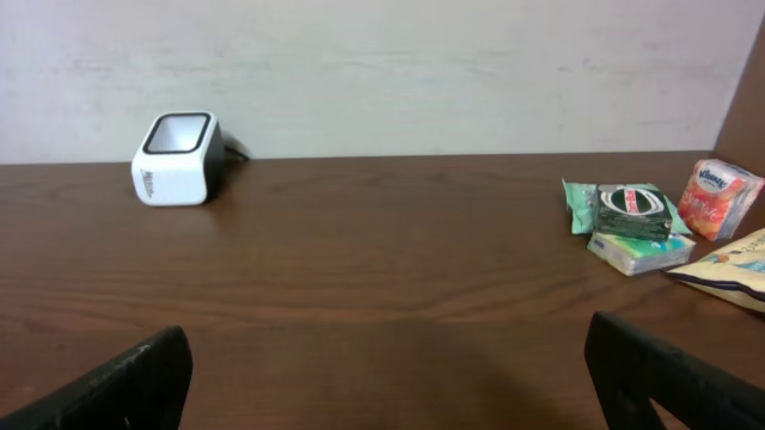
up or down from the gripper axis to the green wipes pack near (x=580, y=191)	down
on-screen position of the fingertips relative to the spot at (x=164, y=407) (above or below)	above
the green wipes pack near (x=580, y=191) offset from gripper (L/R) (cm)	right: 23
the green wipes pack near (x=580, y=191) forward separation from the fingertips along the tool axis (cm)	35
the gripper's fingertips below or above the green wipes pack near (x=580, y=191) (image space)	below
